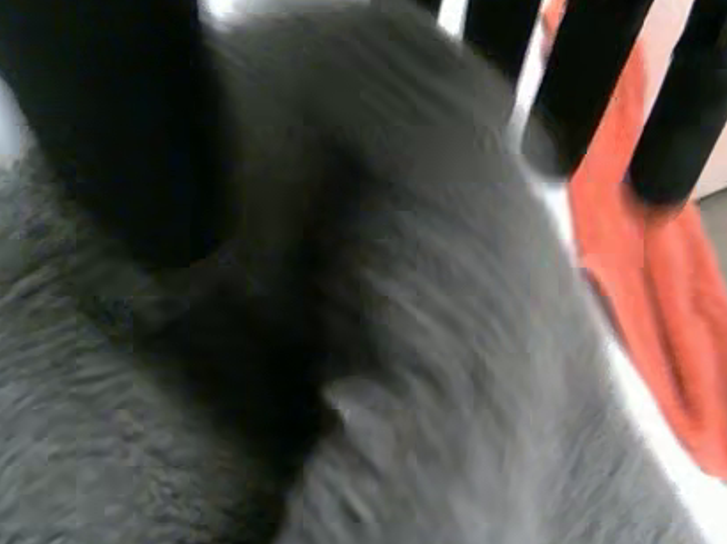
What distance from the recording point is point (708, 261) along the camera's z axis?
72.0 cm

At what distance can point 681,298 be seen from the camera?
500 mm

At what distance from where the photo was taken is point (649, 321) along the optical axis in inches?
18.38

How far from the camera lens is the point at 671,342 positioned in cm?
47.1
